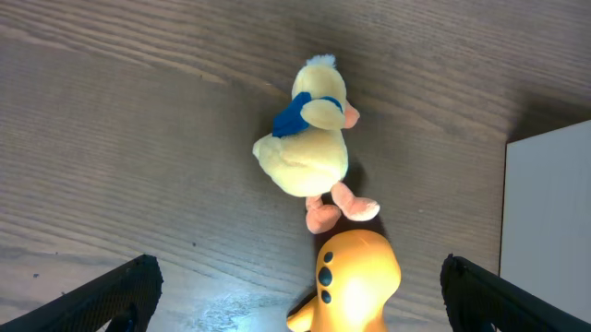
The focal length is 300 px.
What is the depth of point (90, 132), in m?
0.281
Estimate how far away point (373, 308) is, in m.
0.217
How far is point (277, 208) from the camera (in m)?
0.281
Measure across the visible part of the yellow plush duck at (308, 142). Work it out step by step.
True size: about 12.9 cm
Opposite edges: (293, 86), (331, 227)
Size in pixels = sqrt((331 - 293)^2 + (227 - 86)^2) = 146 px
